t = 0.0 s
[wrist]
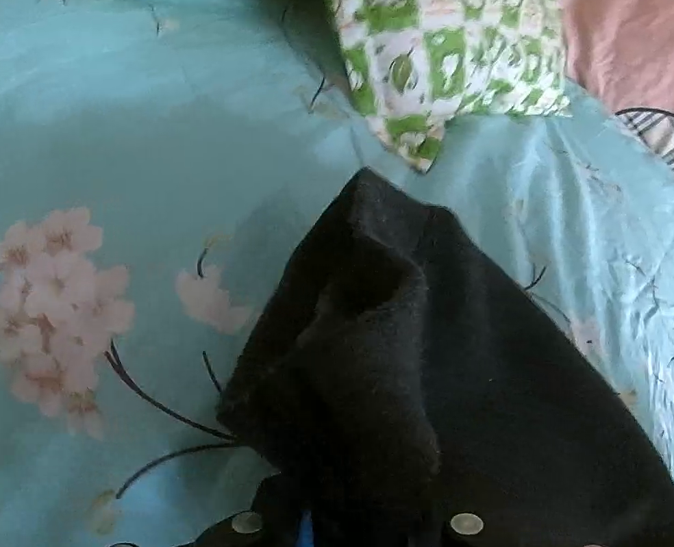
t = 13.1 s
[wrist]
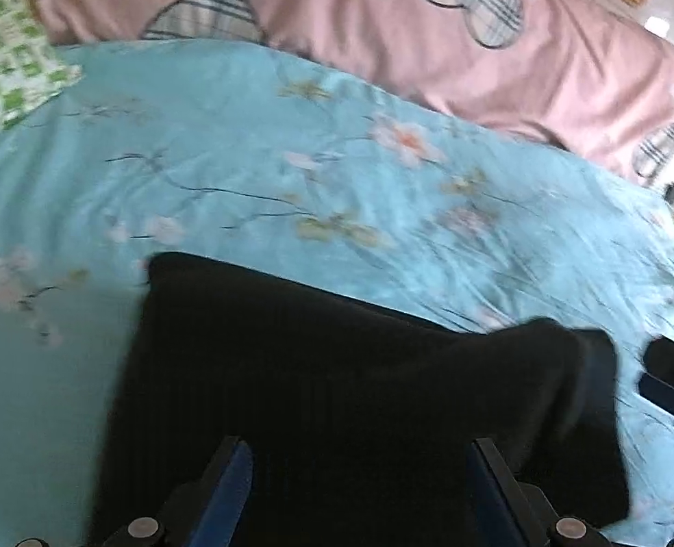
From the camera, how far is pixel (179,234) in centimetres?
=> About 28.9 cm from the camera.
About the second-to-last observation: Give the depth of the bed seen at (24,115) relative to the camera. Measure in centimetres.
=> Estimated at 12.6 cm.
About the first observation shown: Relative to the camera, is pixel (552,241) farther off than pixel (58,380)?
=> Yes
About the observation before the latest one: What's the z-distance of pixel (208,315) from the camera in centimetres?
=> It's 13.1 cm away.
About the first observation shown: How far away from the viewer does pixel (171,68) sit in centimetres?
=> Around 19.3 cm.
